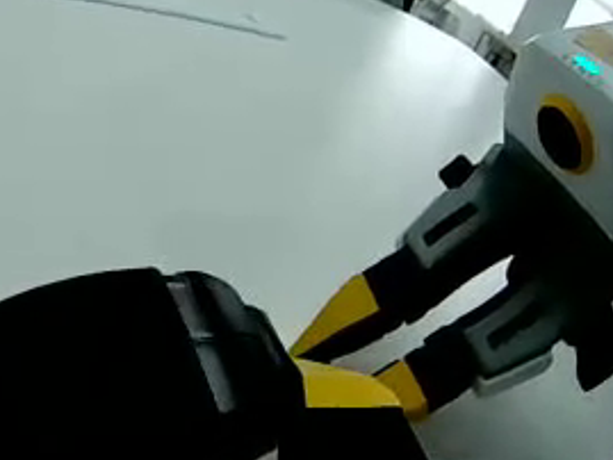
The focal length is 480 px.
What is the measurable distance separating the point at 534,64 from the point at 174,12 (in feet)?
1.141

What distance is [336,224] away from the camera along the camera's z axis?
0.967 feet

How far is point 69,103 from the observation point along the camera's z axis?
0.237 metres

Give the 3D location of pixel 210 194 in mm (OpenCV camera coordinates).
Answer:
(-50, -19, 250)

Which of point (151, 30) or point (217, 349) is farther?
point (151, 30)

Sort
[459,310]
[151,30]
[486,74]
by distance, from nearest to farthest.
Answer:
[459,310] < [151,30] < [486,74]

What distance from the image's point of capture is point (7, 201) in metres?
0.174

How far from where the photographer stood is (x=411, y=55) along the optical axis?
2.570 feet

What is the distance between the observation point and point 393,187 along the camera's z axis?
371mm

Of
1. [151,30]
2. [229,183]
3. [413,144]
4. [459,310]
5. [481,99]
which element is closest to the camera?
[229,183]

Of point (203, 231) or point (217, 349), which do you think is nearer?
point (217, 349)

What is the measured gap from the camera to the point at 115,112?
0.834 feet

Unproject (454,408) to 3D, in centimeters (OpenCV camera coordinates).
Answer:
(8.6, 9.6, 24.2)

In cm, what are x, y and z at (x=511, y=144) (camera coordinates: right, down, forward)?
(9.5, -3.2, 20.4)

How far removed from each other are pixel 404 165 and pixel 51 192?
0.988ft

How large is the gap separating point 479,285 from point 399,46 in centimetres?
55.9

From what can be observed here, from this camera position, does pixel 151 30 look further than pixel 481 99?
No

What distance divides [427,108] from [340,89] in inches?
6.65

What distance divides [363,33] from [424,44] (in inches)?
11.26

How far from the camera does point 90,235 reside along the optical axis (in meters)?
0.189

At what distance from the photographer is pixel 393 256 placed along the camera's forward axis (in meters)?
0.215

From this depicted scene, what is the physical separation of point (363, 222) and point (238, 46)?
21.5 cm

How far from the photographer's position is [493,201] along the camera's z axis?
205 millimetres
